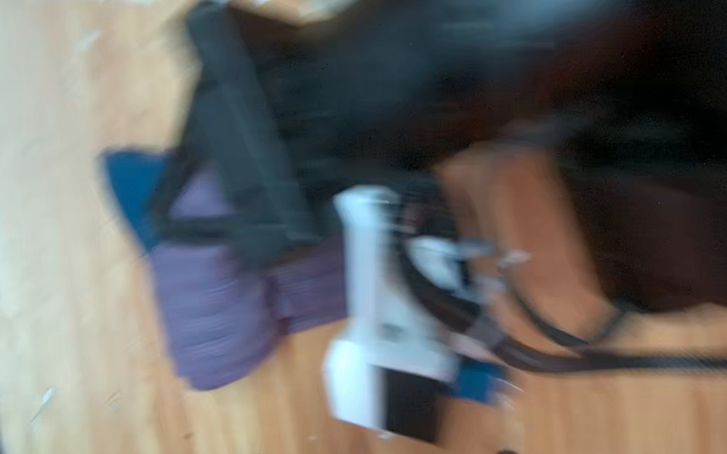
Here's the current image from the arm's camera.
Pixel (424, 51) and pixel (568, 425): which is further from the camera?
pixel (568, 425)
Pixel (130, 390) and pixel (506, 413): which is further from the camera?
pixel (506, 413)
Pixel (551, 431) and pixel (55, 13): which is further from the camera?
pixel (551, 431)
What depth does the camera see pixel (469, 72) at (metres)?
0.111 metres
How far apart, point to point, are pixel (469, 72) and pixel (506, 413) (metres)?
0.252 metres
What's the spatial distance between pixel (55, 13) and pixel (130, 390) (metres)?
0.167 metres
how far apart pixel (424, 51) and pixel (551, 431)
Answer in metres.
0.299 metres
